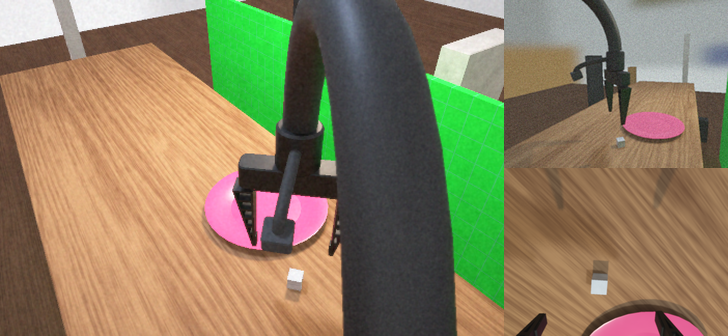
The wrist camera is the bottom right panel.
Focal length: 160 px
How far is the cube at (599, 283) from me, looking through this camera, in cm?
around 22.9 centimetres

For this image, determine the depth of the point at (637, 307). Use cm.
around 27.0 centimetres

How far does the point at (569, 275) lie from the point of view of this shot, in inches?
around 9.7 inches

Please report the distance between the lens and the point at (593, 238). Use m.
around 0.232 metres

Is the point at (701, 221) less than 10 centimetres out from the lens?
no

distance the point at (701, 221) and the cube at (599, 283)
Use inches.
around 6.8 inches

